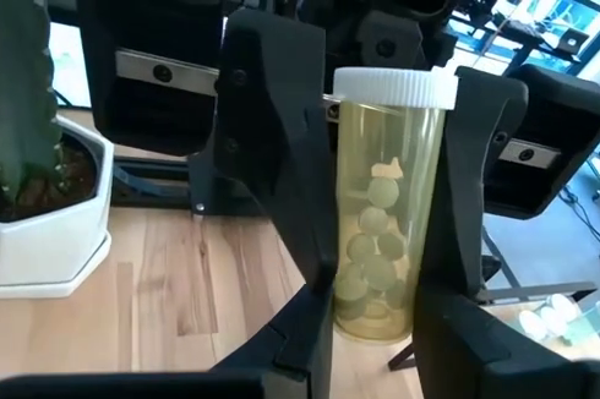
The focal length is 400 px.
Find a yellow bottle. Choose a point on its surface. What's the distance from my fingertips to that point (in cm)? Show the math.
Where the fingertips would meet: pixel (371, 288), depth: about 10.9 cm
Yellow bottle: pixel (397, 102), depth: about 8.4 cm
Ahead = object depth - fingertip depth = 8.4 - 10.9 = -2.5 cm
Right of the fingertips: about 0.3 cm
Down from the fingertips: about -4.4 cm
Straight-line distance = sqrt(ahead^2 + right^2 + down^2) = sqrt((-2.5)^2 + 0.3^2 + (-4.4)^2) = 5.1 cm
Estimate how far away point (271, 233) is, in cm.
56.6
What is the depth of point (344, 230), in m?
0.097
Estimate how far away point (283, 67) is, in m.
0.119
